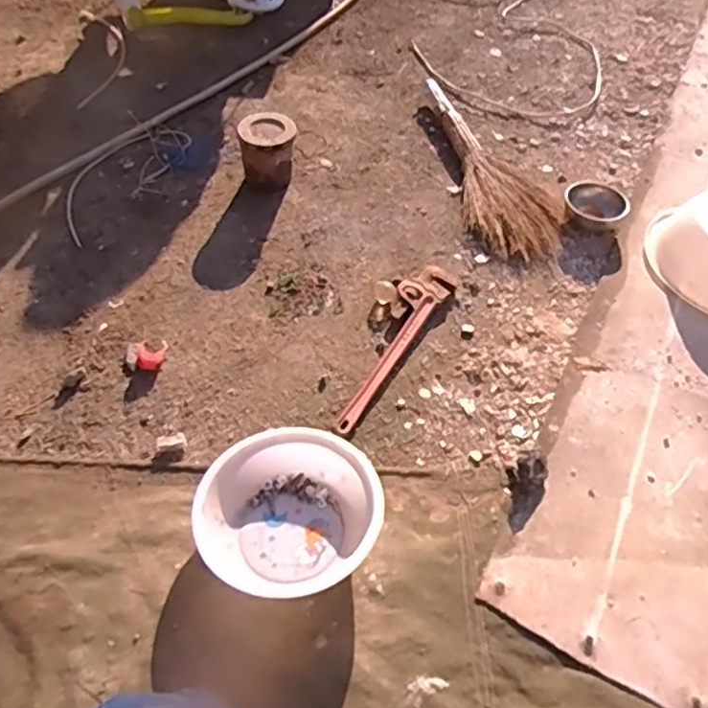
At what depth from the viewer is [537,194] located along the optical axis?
1.35 meters

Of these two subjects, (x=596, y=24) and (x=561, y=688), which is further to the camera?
(x=596, y=24)

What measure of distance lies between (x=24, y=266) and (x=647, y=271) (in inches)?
49.59

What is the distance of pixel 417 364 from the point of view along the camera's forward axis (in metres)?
1.14

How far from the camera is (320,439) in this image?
3.188ft

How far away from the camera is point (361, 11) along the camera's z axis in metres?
1.83

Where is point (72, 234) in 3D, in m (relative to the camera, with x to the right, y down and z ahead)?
(-0.611, -0.262, 1.342)

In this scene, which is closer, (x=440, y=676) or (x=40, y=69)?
(x=440, y=676)

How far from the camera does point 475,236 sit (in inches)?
51.80

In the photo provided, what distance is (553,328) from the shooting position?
3.908 feet

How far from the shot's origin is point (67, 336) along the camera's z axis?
116.4cm

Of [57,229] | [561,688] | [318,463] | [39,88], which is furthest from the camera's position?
[39,88]

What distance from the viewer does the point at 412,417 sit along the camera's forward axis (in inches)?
42.76

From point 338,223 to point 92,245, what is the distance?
0.53 meters

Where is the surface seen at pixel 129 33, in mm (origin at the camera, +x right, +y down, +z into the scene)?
(-650, -930, 1724)

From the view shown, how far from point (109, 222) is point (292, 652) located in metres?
0.95

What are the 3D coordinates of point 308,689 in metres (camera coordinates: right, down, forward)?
(-0.057, 0.405, 0.830)

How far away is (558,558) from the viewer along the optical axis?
93.0 cm

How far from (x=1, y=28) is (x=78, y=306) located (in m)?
1.25

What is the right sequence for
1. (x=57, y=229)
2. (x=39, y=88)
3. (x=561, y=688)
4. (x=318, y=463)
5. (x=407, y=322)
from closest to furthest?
1. (x=561, y=688)
2. (x=318, y=463)
3. (x=407, y=322)
4. (x=57, y=229)
5. (x=39, y=88)

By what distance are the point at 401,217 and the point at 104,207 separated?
0.67m

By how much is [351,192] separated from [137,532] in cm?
83.8

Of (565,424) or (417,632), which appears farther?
(565,424)
